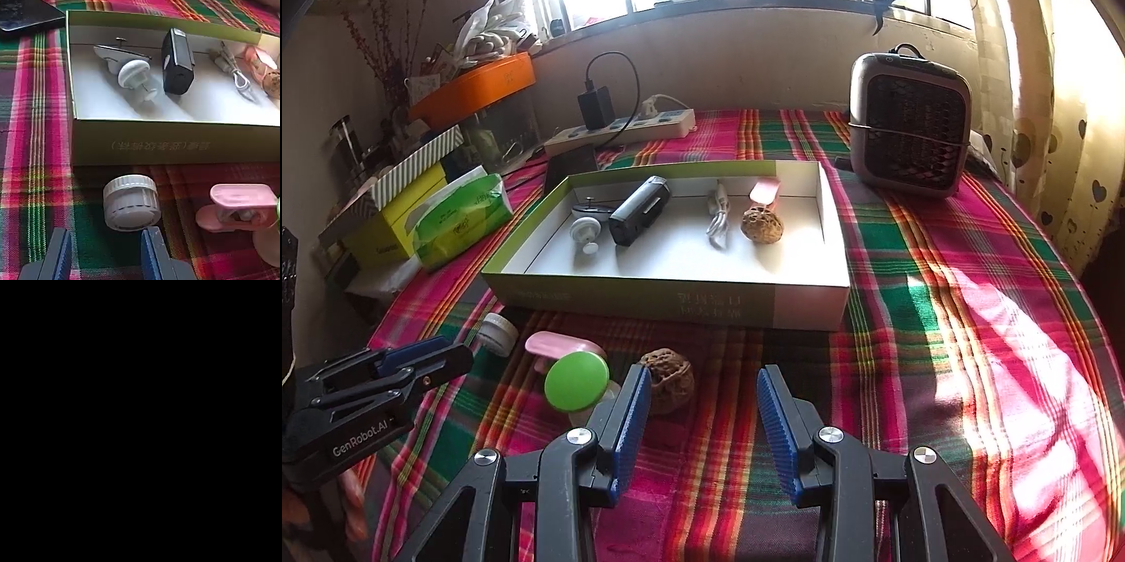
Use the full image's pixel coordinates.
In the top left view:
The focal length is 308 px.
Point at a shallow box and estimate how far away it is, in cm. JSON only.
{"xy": [214, 145], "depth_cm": 17.8}
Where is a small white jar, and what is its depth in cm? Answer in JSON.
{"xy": [131, 202], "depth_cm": 14.1}
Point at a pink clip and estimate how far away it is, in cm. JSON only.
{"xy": [240, 206], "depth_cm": 14.4}
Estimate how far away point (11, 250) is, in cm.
14.2
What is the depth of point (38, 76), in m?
0.235
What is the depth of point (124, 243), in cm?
15.2
